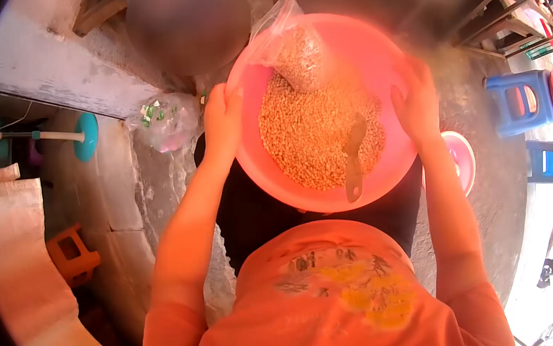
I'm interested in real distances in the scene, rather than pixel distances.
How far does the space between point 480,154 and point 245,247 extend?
1.159 metres

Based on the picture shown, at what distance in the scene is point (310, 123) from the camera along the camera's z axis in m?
0.356

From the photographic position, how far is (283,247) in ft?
1.141

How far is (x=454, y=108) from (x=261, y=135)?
959 millimetres

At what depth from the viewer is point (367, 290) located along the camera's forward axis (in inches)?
7.58

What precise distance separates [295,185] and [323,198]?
0.167 feet

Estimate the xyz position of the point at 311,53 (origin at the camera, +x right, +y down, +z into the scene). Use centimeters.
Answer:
(5.0, -18.2, 29.9)

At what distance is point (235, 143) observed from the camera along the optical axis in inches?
12.13

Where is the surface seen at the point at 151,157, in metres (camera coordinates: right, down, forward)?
(-0.529, -0.062, 0.816)

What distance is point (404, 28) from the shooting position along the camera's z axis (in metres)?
0.776

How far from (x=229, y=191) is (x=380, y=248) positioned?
0.987 feet

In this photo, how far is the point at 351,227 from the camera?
349mm

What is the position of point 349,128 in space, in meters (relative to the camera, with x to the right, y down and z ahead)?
(0.128, -0.079, 0.371)

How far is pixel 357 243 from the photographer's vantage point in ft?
1.068

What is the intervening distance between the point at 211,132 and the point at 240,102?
6.2cm

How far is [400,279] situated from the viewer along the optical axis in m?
0.197

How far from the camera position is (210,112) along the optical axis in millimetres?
294
